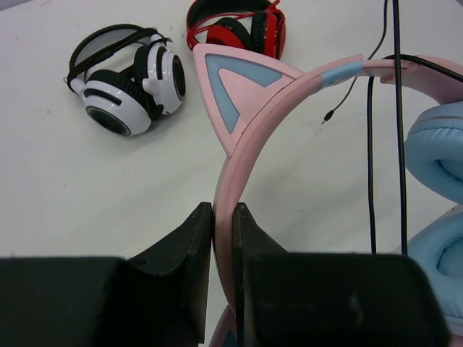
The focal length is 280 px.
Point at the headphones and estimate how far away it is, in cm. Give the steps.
Location: (123, 104)
Endpoints: (85, 105), (169, 48)
Apparent size = √((169 - 85)² + (105 - 48)²) = 102 px
True size ≈ 13.8 cm
Distance = focal length × true size / apparent size = 280 × 13.8 / 102 = 37.9 cm
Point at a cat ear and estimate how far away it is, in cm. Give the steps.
Location: (239, 79)
Endpoints: (193, 50), (260, 109)
Apparent size = √((260 - 193)² + (109 - 50)²) = 89 px
True size ≈ 4.2 cm
Distance = focal length × true size / apparent size = 280 × 4.2 / 89 = 13.2 cm
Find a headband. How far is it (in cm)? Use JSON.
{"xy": [251, 90], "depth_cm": 12.7}
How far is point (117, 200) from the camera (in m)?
0.402
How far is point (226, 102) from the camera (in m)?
0.127
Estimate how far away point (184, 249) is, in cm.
8.5
